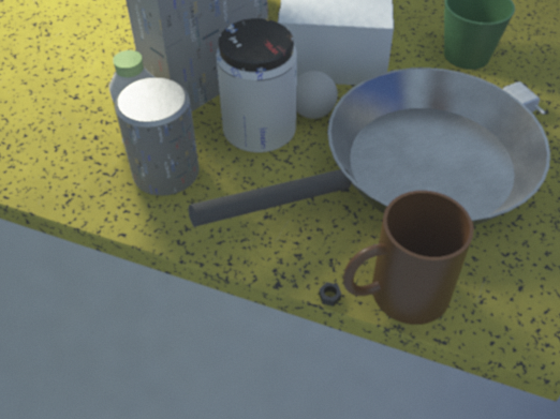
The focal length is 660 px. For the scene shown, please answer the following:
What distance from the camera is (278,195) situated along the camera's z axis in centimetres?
64.9

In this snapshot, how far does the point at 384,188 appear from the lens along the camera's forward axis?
2.377 ft

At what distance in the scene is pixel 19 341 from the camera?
1558mm

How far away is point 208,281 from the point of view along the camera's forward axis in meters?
0.672

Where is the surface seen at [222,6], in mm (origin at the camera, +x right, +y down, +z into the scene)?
(-66, -232, 748)

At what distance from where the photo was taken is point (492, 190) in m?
0.722

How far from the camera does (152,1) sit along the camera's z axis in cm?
68.1

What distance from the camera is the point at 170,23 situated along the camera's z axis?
2.308 ft

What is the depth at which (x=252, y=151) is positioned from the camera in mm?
759

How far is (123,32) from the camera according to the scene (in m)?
0.919

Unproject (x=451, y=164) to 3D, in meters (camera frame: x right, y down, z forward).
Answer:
(0.195, -0.051, 0.747)

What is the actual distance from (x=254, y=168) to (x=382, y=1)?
0.270 m

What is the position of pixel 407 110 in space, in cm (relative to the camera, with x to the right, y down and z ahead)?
(15.7, -12.2, 80.6)

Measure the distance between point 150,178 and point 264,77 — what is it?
0.160m

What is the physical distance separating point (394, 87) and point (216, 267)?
0.318m
